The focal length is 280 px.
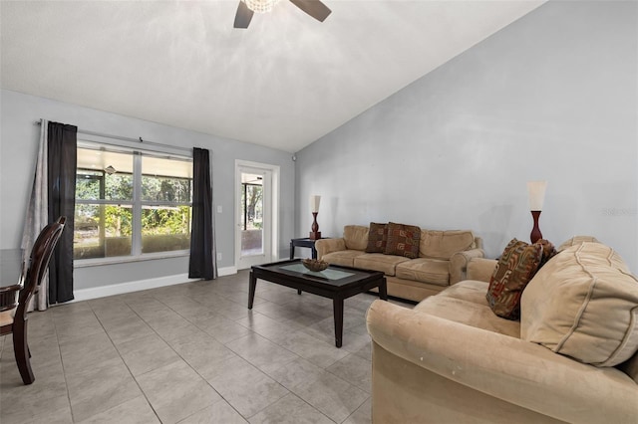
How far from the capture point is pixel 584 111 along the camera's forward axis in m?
2.90

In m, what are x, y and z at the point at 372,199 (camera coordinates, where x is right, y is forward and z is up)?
(0.89, 4.59, 0.21)

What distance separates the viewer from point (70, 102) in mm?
3287

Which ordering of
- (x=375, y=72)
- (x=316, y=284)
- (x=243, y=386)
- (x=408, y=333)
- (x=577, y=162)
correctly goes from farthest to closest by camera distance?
(x=375, y=72) → (x=577, y=162) → (x=316, y=284) → (x=243, y=386) → (x=408, y=333)

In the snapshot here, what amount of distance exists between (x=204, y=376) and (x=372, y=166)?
371cm

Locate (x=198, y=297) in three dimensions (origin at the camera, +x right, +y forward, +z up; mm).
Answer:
(-1536, 3531, -1090)

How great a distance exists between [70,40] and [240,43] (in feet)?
4.98

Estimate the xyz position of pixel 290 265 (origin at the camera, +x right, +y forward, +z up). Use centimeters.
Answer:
(-33, 324, -63)

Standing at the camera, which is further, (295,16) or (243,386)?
(295,16)

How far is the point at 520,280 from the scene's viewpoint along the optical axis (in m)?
1.55

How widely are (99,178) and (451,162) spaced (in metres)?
4.71

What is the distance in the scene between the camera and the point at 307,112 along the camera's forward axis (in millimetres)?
4492

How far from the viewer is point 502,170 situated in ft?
11.1

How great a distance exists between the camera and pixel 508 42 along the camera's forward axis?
334 centimetres

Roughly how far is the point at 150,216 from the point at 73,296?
1288 mm

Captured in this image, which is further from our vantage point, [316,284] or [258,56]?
[258,56]

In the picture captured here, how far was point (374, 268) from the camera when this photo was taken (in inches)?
139

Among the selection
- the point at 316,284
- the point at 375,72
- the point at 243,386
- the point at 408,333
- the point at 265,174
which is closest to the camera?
the point at 408,333

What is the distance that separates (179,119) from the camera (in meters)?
4.02

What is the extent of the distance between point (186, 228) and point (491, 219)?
4.41m

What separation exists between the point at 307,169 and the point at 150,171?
278 centimetres

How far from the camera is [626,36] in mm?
2703

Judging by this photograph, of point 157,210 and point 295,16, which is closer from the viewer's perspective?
point 295,16
